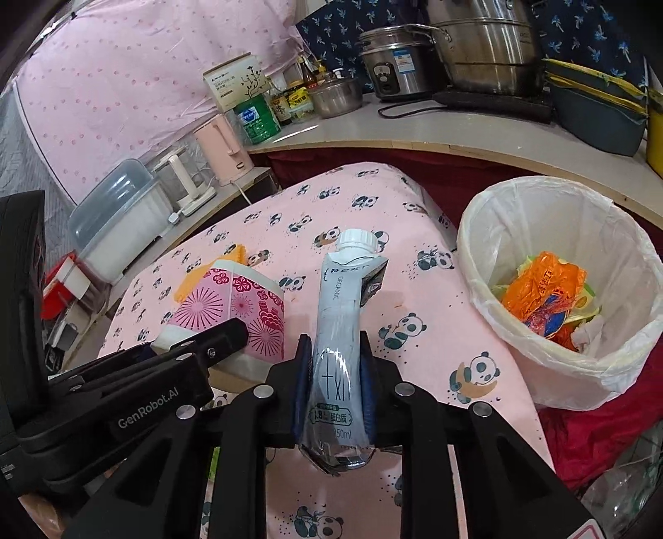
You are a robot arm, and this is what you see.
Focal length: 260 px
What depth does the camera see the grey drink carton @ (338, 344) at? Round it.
10 cm.
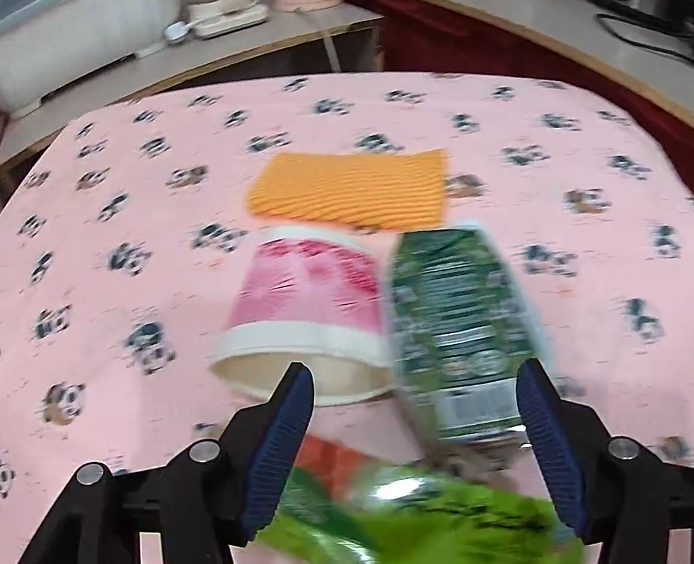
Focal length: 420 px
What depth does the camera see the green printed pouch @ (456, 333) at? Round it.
17 cm.
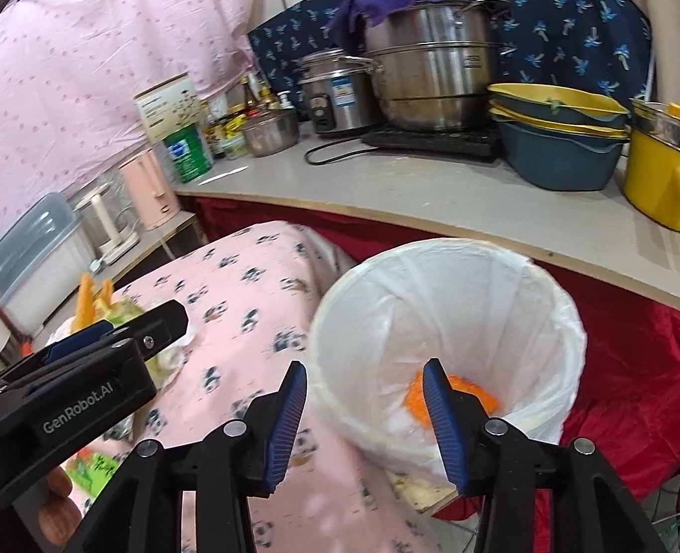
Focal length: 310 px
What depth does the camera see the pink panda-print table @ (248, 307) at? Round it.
36 cm.
